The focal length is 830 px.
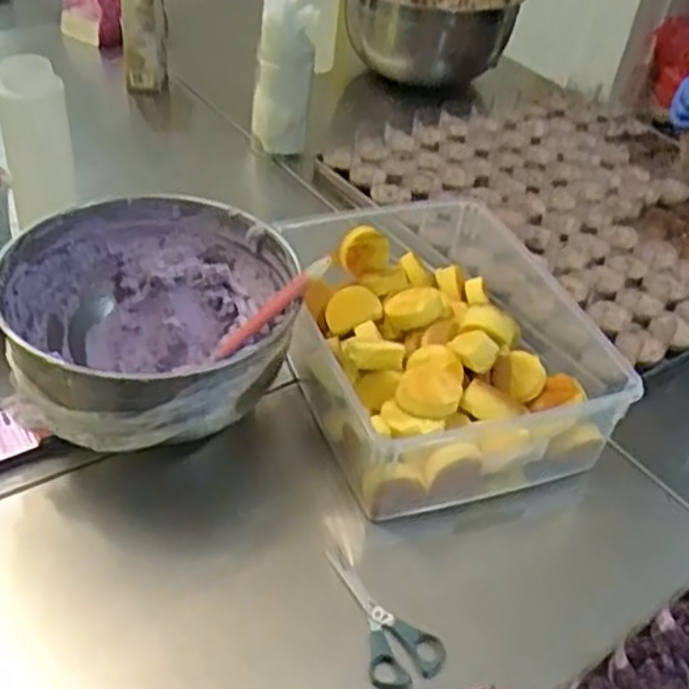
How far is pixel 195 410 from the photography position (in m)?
0.74

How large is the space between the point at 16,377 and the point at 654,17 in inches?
93.10

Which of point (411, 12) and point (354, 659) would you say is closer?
point (354, 659)

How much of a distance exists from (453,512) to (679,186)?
732 millimetres

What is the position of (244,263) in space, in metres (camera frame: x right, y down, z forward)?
(-0.112, -0.090, 0.922)

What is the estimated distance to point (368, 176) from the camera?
1216 millimetres

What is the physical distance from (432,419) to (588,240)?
46.8cm

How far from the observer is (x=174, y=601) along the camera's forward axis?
0.74 metres

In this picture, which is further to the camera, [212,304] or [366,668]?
[212,304]

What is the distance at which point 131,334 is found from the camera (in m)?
0.92

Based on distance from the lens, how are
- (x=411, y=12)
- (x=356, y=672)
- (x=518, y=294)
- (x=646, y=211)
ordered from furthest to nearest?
(x=411, y=12)
(x=646, y=211)
(x=518, y=294)
(x=356, y=672)

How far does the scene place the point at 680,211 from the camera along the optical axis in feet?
4.01

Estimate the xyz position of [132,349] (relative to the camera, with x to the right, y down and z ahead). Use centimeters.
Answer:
(-23.3, 0.5, 90.3)

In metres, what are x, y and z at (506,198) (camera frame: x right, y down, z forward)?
(0.229, -0.207, 1.192)

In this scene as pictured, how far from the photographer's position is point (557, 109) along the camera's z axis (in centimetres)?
145.3

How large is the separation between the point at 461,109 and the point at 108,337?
736 millimetres

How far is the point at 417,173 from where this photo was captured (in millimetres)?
1256

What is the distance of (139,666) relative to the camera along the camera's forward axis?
0.67 meters

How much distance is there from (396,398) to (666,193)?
0.68m

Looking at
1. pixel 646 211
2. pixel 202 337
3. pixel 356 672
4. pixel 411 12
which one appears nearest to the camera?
pixel 356 672

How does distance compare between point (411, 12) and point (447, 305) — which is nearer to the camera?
point (447, 305)

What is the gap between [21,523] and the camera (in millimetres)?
750

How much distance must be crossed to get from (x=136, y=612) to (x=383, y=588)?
23.6cm
